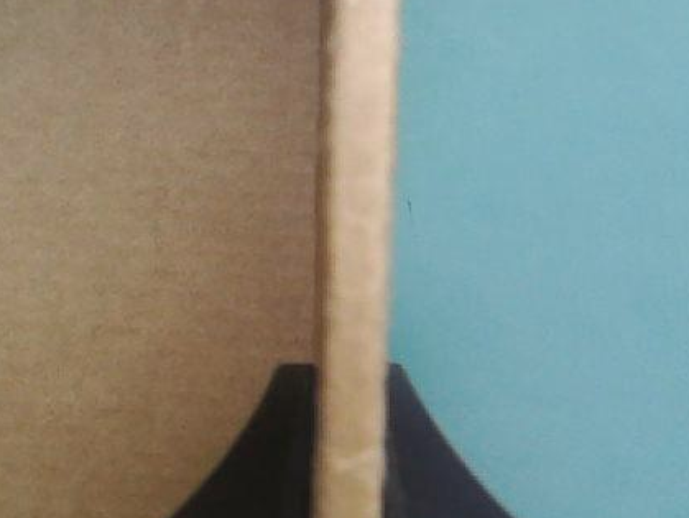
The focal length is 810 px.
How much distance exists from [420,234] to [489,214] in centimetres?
3.8

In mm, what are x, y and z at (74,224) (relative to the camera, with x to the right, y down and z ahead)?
(-48, -6, 145)

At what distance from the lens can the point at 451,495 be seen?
0.281ft

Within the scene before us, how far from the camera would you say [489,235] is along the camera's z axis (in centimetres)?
43.3

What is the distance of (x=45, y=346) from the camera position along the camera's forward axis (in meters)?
0.15

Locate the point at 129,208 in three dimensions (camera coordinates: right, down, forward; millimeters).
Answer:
(-38, -9, 144)

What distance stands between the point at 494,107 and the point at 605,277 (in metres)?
0.11

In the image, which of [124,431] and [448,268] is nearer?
[124,431]

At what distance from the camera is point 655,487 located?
1.292 ft

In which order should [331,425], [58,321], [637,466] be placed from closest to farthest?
1. [331,425]
2. [58,321]
3. [637,466]

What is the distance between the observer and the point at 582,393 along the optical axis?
408mm

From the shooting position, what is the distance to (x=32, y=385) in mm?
151

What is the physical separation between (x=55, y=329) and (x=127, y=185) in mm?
30

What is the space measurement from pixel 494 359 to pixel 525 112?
0.14 m

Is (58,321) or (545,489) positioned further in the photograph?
(545,489)

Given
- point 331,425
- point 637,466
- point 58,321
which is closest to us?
point 331,425

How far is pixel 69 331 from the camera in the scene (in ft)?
0.49

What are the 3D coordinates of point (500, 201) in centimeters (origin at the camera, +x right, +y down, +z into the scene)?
(8.4, -3.1, 43.8)

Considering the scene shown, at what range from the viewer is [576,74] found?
1.492 ft

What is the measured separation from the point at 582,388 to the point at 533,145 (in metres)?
0.13

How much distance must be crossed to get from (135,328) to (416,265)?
29.3 centimetres

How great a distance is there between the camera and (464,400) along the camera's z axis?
41.1cm
